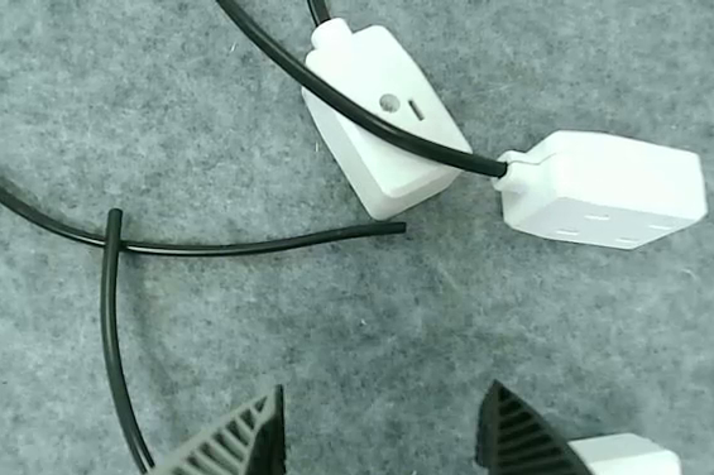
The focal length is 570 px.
<question>Which is nearer to bumping into the bottom border of the picture: the white plug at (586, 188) or the white outlet block at (640, 473)?</question>
<answer>the white outlet block</answer>
<question>Laying a cloth over one half of the frame, right or left, which half leaves the white outlet block at (640, 473) covered?</question>
<answer>right</answer>
<question>Scanning this photo from bottom to top, which do you reach first, the white outlet block at (640, 473) or the white plug?</question>
<answer>the white outlet block</answer>
